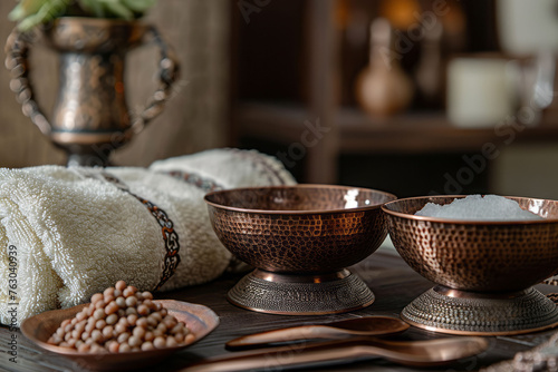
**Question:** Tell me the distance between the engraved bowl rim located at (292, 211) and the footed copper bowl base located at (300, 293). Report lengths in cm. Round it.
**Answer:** 6cm

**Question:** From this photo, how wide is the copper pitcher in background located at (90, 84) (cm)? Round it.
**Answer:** 16cm

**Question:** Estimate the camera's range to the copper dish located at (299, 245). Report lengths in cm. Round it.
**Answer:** 73cm

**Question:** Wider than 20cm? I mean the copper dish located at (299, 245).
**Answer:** no

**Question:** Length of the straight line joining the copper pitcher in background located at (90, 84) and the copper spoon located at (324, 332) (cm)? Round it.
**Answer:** 51cm

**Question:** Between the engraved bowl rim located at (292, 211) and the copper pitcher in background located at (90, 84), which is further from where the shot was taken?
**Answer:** the copper pitcher in background

